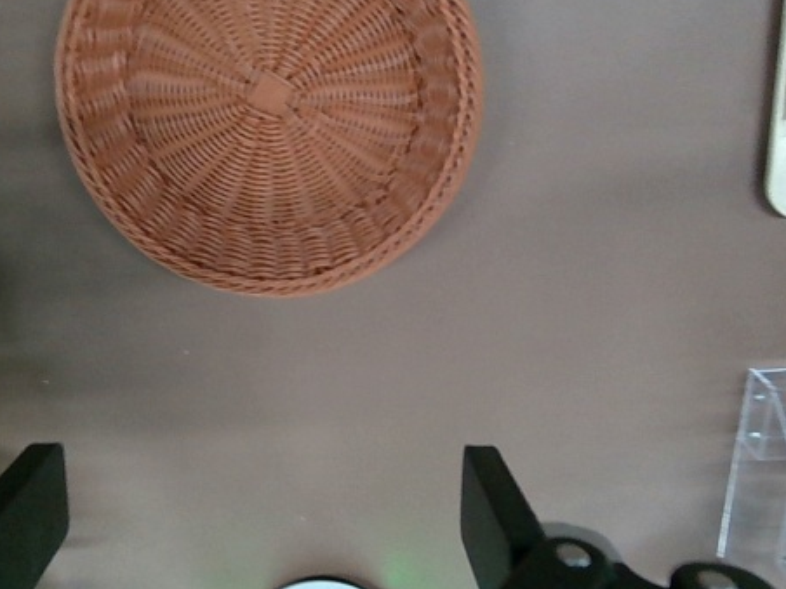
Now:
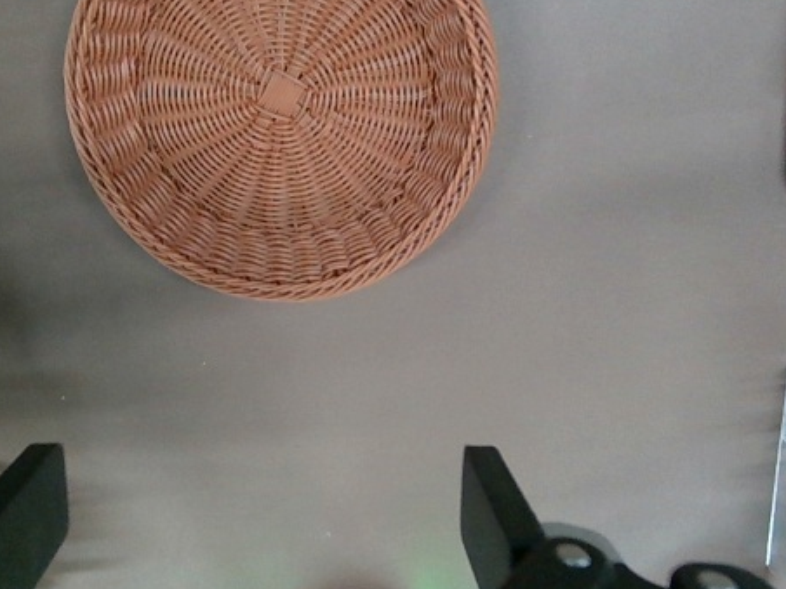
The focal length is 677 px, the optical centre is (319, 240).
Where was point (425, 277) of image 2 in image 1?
[404, 275]
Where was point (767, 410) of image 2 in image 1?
[726, 412]
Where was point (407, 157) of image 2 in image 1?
[392, 159]
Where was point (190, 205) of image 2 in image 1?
[177, 199]
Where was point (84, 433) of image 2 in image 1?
[66, 417]
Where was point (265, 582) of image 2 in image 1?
[239, 564]
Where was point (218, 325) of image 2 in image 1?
[201, 316]
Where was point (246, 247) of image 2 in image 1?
[230, 242]
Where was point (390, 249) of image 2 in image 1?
[372, 249]
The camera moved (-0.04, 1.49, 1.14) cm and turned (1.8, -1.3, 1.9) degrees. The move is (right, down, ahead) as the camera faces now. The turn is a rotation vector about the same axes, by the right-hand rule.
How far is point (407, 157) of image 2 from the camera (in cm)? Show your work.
Same point in image 1: (392, 159)
Lens distortion: small
Corrected for the turn = (392, 159) rotated by (-1.8, 1.3, -1.9) degrees = (405, 178)
Disparity in y = 178 - 157 = 21 px
Pixels from centre = 178 - 240 = -62 px
Depth = (focal length × move down - pixels from centre × move ahead) / disparity = (677 × 1.49 - (-62) × 1.14) / 21 = (1008.73 - (-70.68)) / 21 = 1079.41 / 21 = 51.4 cm
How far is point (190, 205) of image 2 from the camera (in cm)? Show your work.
Same point in image 1: (177, 199)
Lens distortion: small
Corrected for the turn = (177, 199) rotated by (-1.8, 1.3, -1.9) degrees = (192, 225)
Disparity in y = 225 - 205 = 20 px
Pixels from centre = 225 - 240 = -15 px
Depth = (focal length × move down - pixels from centre × move ahead) / disparity = (677 × 1.49 - (-15) × 1.14) / 20 = (1008.73 - (-17.1)) / 20 = 1025.83 / 20 = 51.3 cm
